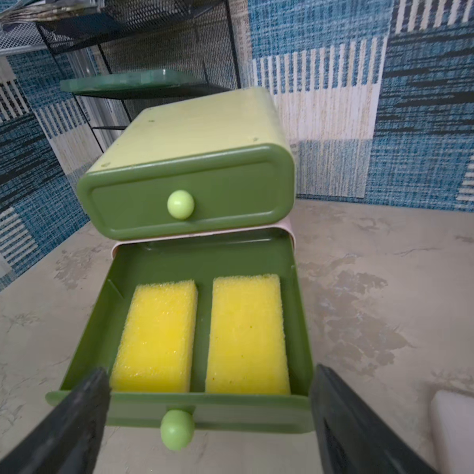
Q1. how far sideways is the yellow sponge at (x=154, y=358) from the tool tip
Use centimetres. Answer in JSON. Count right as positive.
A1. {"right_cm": -5}

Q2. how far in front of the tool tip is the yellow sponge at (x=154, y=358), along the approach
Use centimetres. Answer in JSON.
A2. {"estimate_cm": 11}

